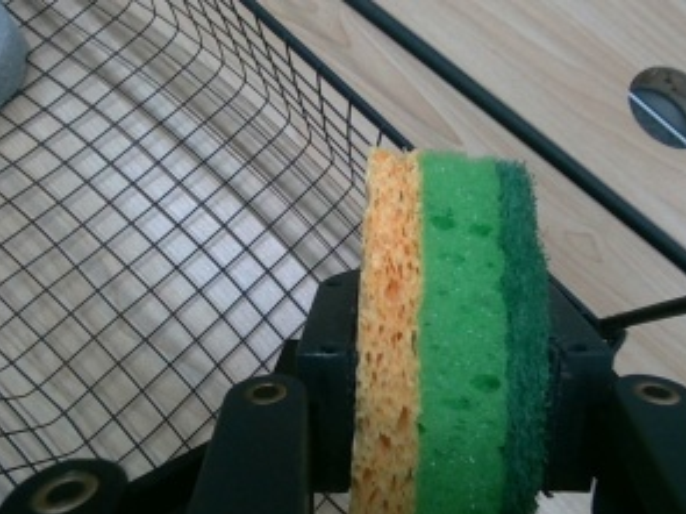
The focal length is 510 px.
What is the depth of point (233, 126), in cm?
21.9
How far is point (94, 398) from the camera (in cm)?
18.1
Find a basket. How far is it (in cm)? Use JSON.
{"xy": [129, 226], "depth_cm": 20.1}
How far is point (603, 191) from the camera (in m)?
0.10
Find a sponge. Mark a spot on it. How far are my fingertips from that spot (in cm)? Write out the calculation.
Where the fingertips would meet: pixel (429, 308), depth ~ 11.2 cm
Sponge: pixel (454, 273), depth ~ 7.1 cm
Ahead = object depth - fingertip depth = 7.1 - 11.2 = -4.1 cm
Right of the fingertips ~ 0.0 cm
Down from the fingertips ~ -0.7 cm
Total distance = sqrt(ahead**2 + right**2 + down**2) = sqrt((-4.1)**2 + 0.0**2 + (-0.7)**2) = 4.2 cm
